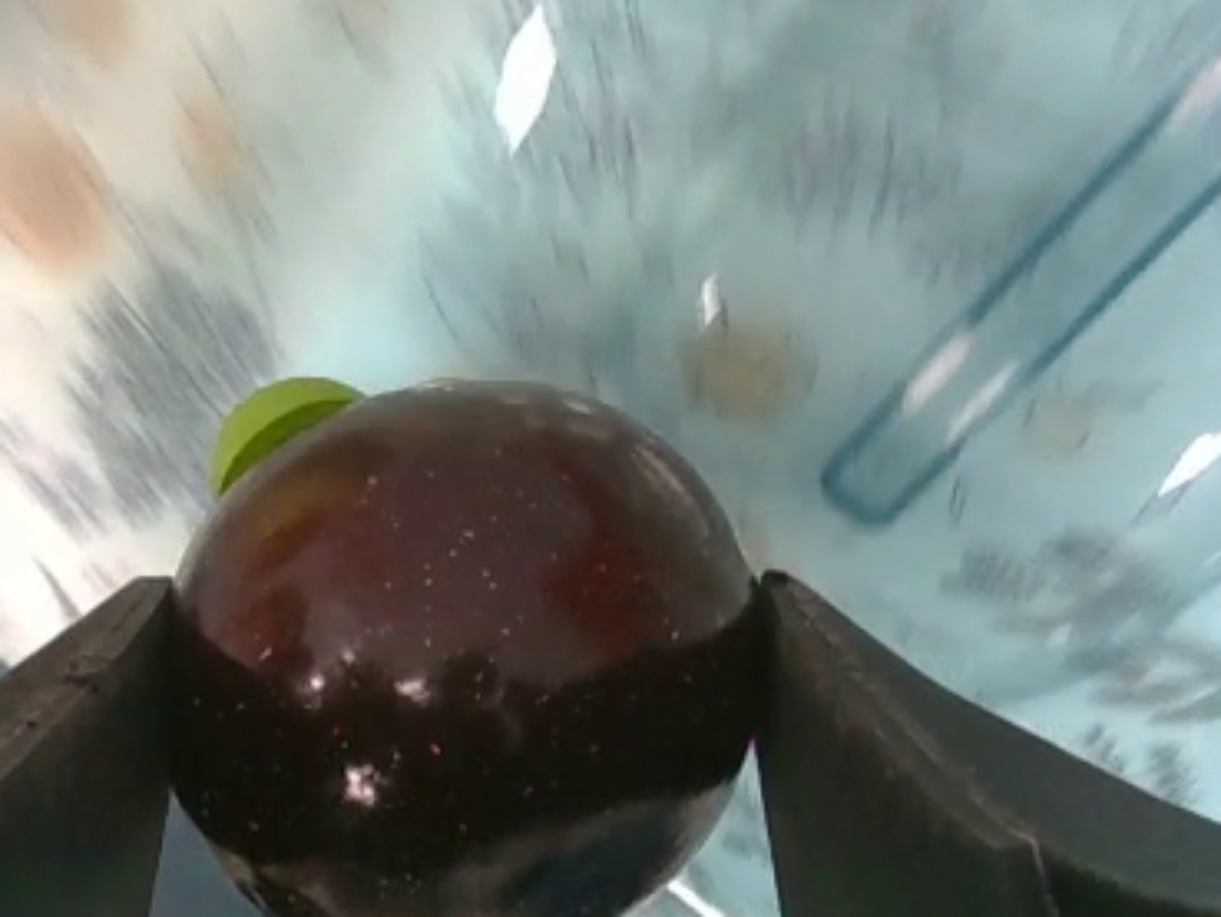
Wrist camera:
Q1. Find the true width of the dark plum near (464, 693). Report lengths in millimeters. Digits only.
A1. 62

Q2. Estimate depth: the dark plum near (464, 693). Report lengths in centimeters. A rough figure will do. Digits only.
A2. 12

